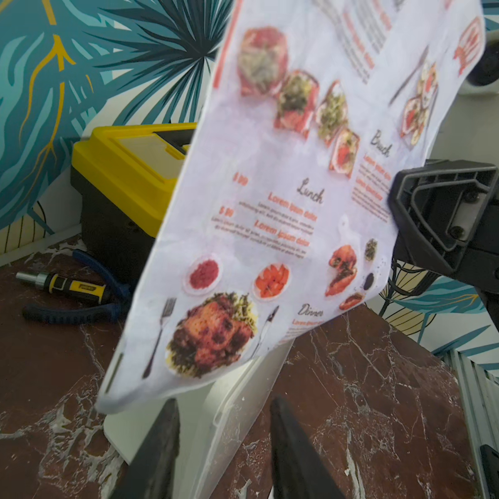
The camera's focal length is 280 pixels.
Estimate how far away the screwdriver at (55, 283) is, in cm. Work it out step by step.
True span ≈ 12.2 cm
Opposite edges: (15, 274), (110, 296)
Span in the image = √((110 - 15)² + (296 - 274)²) = 98 px
Distance from the camera = focal length · true span / span in the image = 280 · 12.2 / 98 = 34.9 cm
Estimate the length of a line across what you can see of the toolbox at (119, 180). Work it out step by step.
True span ≈ 19.7 cm
Opposite edges: (92, 255), (139, 125)
Span in the image = √((139 - 92)² + (255 - 125)²) = 138 px
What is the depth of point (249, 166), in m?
0.08
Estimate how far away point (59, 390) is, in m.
0.30
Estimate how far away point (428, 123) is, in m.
0.14
